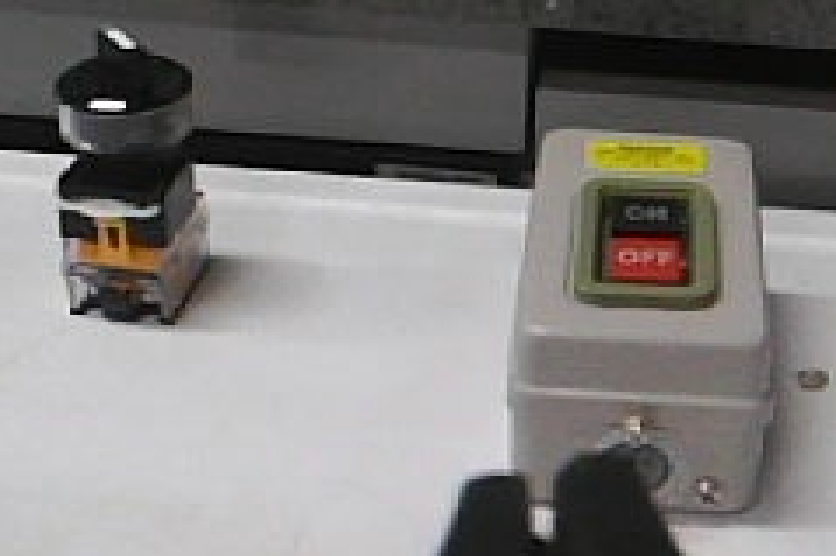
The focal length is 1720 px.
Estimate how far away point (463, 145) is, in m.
0.544
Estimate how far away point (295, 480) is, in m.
0.406
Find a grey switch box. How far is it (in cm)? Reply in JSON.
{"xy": [641, 316], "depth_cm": 38.4}
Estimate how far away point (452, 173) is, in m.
0.545
